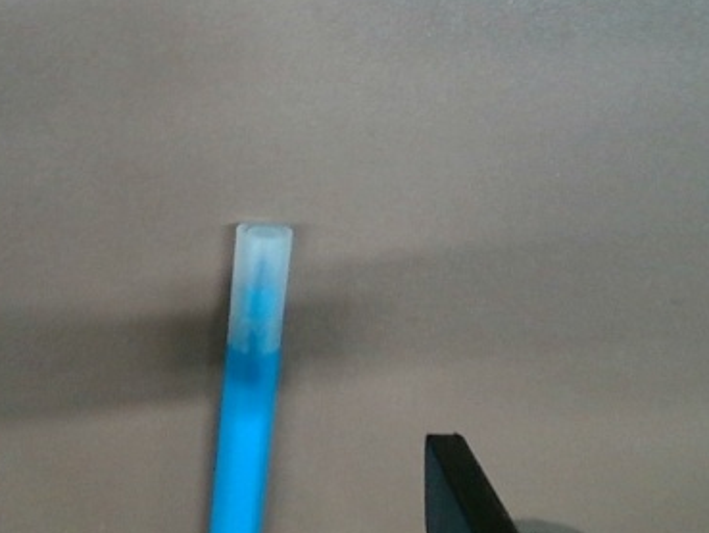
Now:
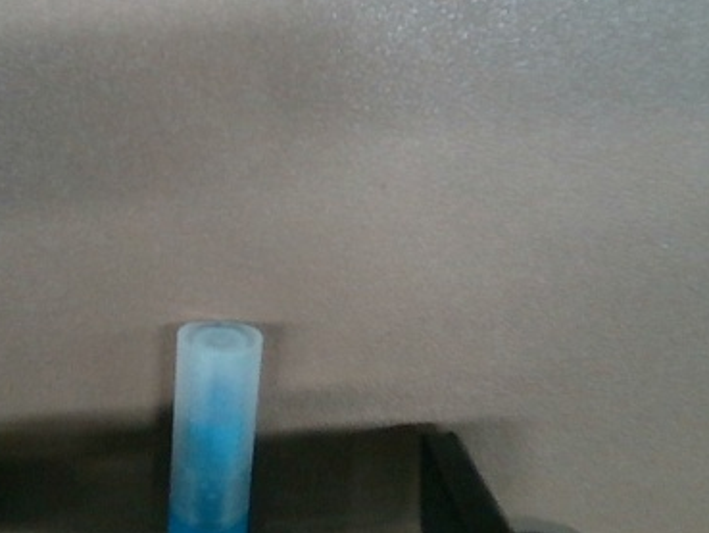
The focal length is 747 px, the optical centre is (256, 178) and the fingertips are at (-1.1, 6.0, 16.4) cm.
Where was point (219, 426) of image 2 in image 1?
[265, 289]
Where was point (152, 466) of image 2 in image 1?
[212, 317]
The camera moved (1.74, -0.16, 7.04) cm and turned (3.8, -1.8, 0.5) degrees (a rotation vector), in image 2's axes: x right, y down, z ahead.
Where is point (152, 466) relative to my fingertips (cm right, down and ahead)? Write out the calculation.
Match in image 1: (212, 317)
Lens distortion: small
Corrected for the turn = (212, 317) rotated by (-3.8, 1.8, -0.5) degrees = (236, 369)
Disparity in y = 369 - 466 = -97 px
Pixels from centre = 369 - 178 = 191 px
Depth = (focal length * move down - pixels from centre * move ahead) / disparity = (747 * (-0.16) - 191 * 7.04) / (-97) = (-119.52 - 1344.64) / (-97) = -1464.16 / (-97) = 15.1 cm
Right of the camera = (x - centre x) * depth / focal length = (152 - 256) * 15.1 / 747 = -2.1 cm
Down from the camera = (y - centre y) * depth / focal length = (466 - 178) * 15.1 / 747 = 5.8 cm
From the fingertips = (right, down, depth) - fingertips = (-2.1, 5.8, 15.1) - (-1.1, 6.0, 16.4) = (-1.0, -0.2, -1.3) cm
Between the fingers? yes
